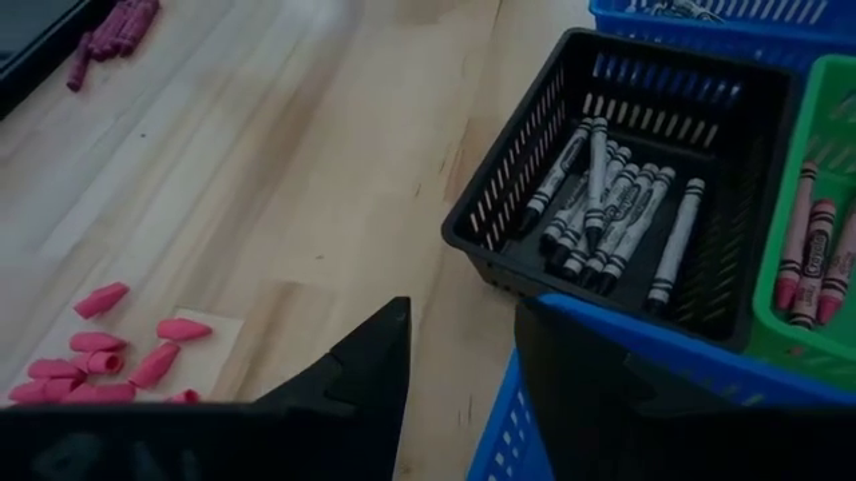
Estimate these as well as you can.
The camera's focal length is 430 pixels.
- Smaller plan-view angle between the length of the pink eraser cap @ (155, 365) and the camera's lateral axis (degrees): 64
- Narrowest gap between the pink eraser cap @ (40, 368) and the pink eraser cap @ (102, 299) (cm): 2.3
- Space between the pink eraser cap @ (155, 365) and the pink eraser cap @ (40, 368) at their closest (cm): 2.8
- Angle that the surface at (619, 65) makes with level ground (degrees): 78
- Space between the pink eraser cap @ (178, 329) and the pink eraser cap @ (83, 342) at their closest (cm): 1.9
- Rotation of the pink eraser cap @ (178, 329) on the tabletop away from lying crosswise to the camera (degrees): 1
